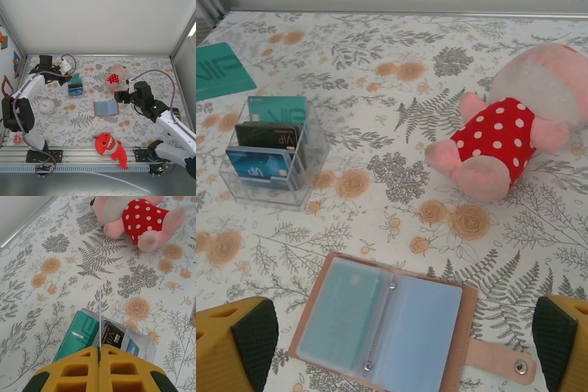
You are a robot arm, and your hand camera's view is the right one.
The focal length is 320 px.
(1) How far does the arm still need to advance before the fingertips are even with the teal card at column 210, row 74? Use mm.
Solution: Approximately 251 millimeters.
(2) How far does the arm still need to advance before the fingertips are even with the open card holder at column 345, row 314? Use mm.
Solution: Approximately 152 millimeters.
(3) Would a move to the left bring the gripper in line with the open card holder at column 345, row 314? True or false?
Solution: True.
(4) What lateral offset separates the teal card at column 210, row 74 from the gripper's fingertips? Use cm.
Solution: 18.3 centimeters to the left.
